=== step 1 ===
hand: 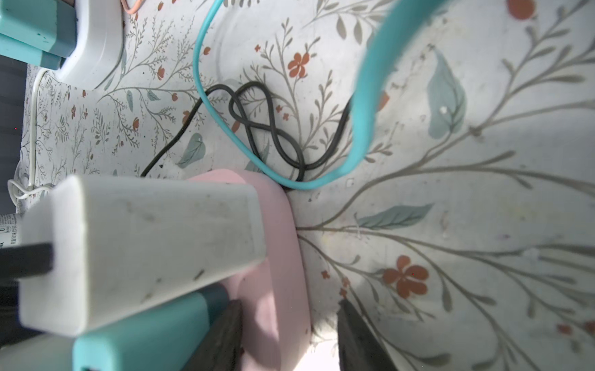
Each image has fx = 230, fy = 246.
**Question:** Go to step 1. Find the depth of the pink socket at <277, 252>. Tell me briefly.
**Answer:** It's 9.8 centimeters away.

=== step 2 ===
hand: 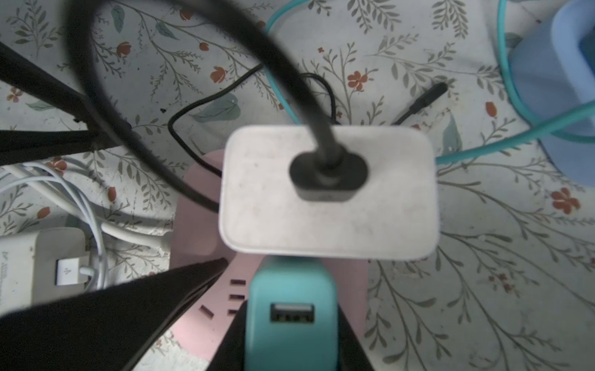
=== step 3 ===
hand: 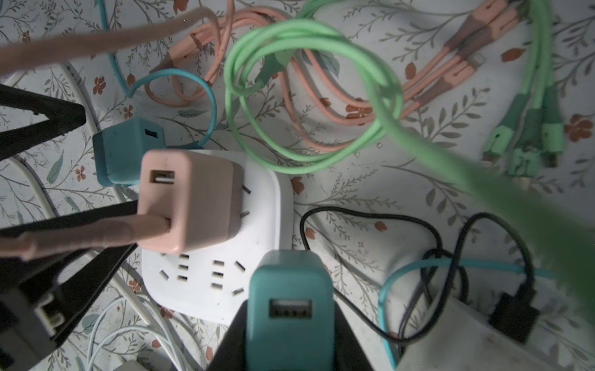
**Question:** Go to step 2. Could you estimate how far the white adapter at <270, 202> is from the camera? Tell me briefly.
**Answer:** The depth is 5.9 centimeters.

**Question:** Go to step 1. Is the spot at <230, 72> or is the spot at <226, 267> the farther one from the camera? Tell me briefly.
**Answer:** The spot at <230, 72> is farther.

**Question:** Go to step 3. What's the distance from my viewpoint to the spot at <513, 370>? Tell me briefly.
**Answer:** 9.5 centimeters from the camera.

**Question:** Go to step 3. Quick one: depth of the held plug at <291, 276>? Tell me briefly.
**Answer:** It's roughly 6.9 centimeters from the lens.

